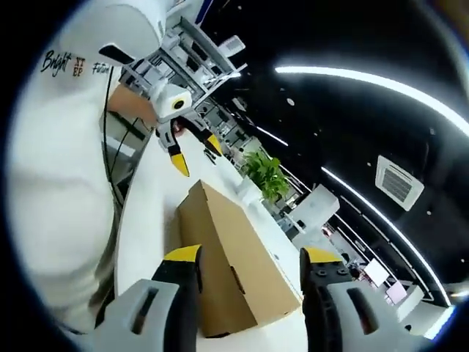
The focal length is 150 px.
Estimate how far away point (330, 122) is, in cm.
260.5
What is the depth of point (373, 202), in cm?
288.2
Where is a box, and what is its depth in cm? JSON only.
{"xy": [246, 293], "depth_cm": 13.7}
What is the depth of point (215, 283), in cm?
16.3
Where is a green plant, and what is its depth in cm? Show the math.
Location: (261, 169)
Edges: (249, 153), (285, 194)
Apparent span = √((285 − 249)² + (194 − 153)²) = 55 px
Real span ≈ 35.0 cm
Depth = focal length × real span ÷ apparent span = 150 × 35.0 ÷ 55 = 95.5 cm
